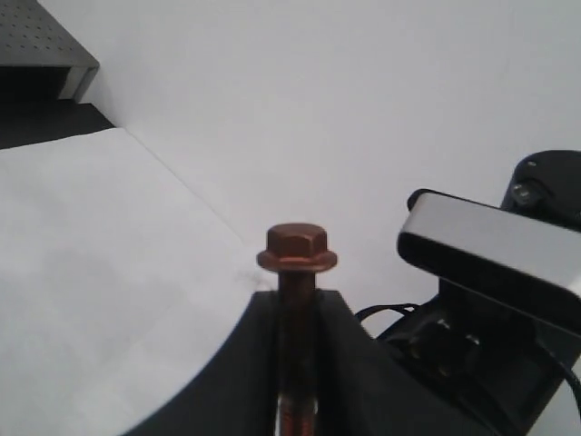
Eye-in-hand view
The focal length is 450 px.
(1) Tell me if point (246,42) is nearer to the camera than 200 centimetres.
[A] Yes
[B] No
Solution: A
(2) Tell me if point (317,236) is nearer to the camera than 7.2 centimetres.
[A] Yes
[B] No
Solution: B
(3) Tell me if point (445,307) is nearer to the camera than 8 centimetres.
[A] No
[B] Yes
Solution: A
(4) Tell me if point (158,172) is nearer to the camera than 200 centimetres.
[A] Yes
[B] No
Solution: A
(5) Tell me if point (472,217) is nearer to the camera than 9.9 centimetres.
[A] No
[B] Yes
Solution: A
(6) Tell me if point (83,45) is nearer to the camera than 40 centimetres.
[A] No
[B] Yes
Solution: A
